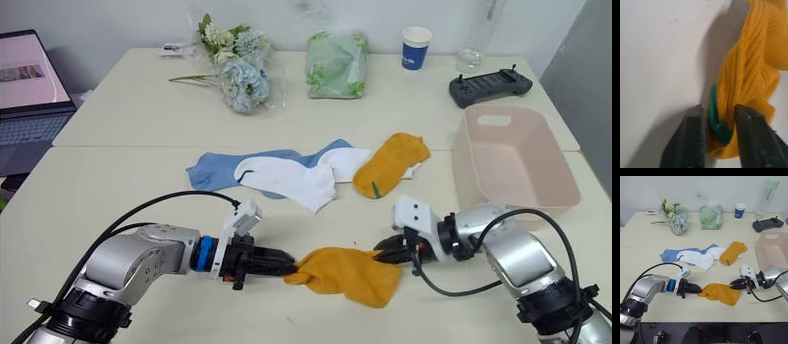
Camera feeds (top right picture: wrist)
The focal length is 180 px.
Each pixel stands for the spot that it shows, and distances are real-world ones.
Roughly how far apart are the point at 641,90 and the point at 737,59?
0.055m

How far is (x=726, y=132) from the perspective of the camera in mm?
93

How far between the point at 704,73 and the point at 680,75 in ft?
0.060

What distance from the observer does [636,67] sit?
0.311 ft

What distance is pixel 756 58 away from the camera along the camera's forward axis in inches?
4.33

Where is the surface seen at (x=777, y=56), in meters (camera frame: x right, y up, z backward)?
(0.056, 0.021, -0.141)

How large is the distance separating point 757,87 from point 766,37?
45 mm

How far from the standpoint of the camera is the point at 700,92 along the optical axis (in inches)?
4.41

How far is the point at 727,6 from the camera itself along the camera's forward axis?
172 mm

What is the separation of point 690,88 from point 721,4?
98 millimetres

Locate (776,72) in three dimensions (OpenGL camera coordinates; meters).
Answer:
(0.057, 0.009, -0.142)

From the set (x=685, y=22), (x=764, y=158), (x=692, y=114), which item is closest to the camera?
(x=764, y=158)

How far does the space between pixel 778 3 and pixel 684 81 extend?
0.116 metres

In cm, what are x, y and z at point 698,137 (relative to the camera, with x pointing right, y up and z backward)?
(-0.2, -2.1, -6.9)

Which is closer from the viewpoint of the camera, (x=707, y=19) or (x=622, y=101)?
(x=622, y=101)

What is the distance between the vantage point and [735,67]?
0.331 feet

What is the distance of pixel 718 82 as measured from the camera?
0.336 ft

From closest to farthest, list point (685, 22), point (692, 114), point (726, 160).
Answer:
point (692, 114), point (726, 160), point (685, 22)

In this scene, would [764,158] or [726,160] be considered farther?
[726,160]

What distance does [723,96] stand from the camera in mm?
98

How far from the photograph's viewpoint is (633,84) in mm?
91

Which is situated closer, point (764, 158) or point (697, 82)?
point (764, 158)
